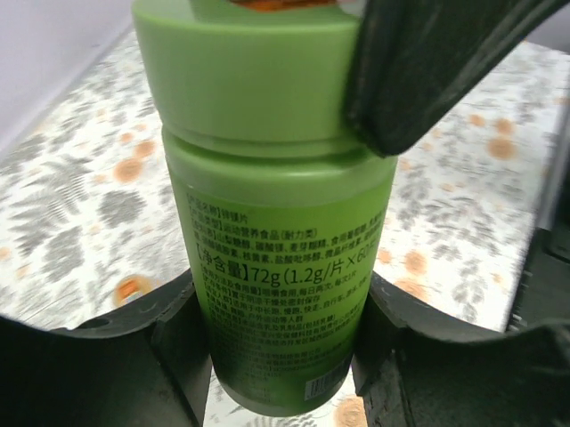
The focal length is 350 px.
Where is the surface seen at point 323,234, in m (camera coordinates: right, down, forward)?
(0.007, 0.003, 0.067)

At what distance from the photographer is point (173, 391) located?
0.083 meters

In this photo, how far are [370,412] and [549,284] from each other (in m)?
0.423

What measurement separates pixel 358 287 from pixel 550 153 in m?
0.545

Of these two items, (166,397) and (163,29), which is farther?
(166,397)

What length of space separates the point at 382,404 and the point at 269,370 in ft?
0.098

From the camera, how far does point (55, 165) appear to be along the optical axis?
1.648 ft

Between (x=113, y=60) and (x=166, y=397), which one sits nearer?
(x=166, y=397)

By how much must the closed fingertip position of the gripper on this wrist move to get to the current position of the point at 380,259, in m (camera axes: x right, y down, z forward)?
(0.119, 0.034, 0.281)

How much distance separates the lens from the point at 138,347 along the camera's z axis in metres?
0.063

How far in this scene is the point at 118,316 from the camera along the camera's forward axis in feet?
0.261

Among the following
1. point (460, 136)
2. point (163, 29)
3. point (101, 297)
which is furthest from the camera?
point (460, 136)

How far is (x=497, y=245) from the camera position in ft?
1.417

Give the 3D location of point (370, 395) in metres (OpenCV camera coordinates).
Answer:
(0.024, 0.052, 0.099)

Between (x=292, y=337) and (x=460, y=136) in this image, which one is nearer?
(x=292, y=337)

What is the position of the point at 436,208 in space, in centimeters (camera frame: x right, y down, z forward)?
(19.8, -1.1, 45.5)

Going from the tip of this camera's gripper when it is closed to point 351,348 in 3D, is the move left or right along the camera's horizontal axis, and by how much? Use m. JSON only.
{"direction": "right", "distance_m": 0.022}

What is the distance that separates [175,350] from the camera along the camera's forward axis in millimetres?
84

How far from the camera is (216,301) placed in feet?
0.276

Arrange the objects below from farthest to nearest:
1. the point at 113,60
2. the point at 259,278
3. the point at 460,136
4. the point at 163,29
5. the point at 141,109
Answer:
1. the point at 113,60
2. the point at 141,109
3. the point at 460,136
4. the point at 259,278
5. the point at 163,29

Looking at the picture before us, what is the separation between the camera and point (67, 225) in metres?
0.463

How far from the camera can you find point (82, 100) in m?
0.552

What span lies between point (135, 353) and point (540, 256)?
494mm

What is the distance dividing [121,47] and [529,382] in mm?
714

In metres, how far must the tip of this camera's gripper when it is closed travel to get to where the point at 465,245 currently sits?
0.364

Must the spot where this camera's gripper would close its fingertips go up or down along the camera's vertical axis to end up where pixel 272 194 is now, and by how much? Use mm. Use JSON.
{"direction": "up", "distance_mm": 23}

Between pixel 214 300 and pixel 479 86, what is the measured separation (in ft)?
1.958
